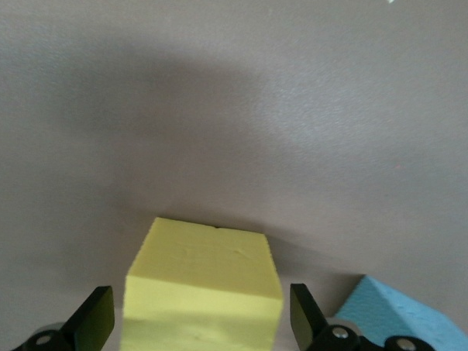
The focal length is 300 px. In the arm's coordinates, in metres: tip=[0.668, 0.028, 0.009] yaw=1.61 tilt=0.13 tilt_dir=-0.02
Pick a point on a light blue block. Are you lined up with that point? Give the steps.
Light blue block: at (398, 323)
Going straight down, the gripper lands at: (202, 290)
Error right in the image: about 0.096 m
Error up in the image: about -0.005 m
Image right, in the arm's axes = (cos(yaw), sin(yaw)) = (cos(1.61), sin(1.61)) = (-0.039, 0.999)
Image up, in the arm's axes = (-sin(yaw), cos(yaw)) = (-0.999, -0.039)
Move = error right * image right + error up * image up = 0.096 * (-0.039, 0.999) + (-0.005) * (-0.999, -0.039) = (0.001, 0.096) m
Goal = tip + move = (0.668, 0.028) + (0.001, 0.096) = (0.669, 0.124) m
Length of the move = sqrt(0.001^2 + 0.096^2) = 0.096 m
Lined up (within 0.02 m)? 0.096 >= 0.02, so no
